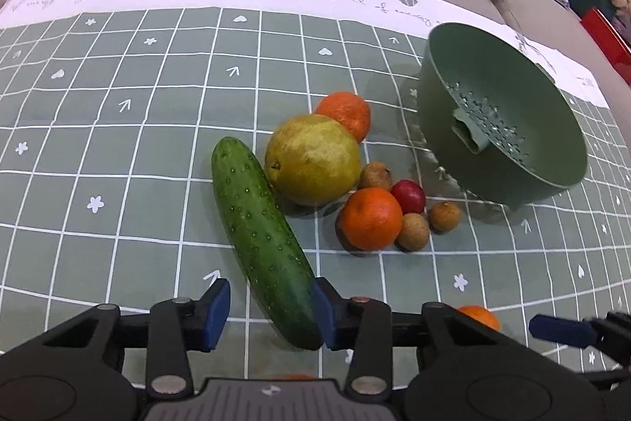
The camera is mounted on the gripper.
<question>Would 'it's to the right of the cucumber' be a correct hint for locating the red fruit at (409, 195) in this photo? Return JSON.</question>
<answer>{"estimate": "yes"}</answer>
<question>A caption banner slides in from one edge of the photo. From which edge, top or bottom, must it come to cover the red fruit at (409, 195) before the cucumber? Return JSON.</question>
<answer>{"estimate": "top"}</answer>
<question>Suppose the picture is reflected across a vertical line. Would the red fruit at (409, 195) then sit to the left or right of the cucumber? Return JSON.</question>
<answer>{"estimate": "left"}</answer>
